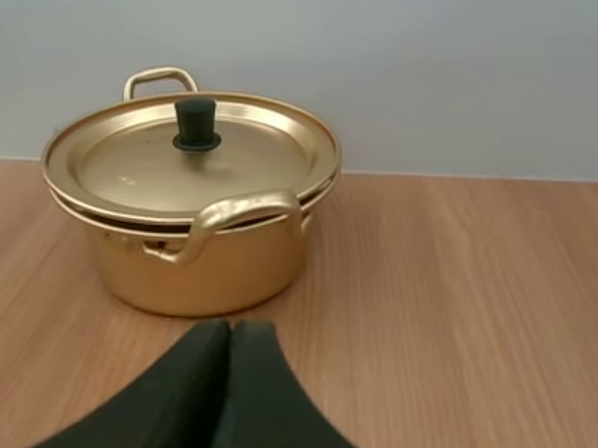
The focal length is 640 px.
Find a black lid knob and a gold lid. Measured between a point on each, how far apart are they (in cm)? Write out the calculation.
Black lid knob: at (196, 113), depth ~ 35.4 cm
Gold lid: at (119, 166), depth ~ 34.1 cm
Offset in the image plane ~ 5.0 cm
Depth offset = 35.4 - 34.1 = 1.3 cm
Straight-line distance = sqrt(offset in the image plane**2 + depth offset**2) = sqrt(5.0**2 + 1.3**2) = 5.2 cm
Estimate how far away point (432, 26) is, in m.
0.448
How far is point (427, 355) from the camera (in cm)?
32.7
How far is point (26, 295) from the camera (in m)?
0.367
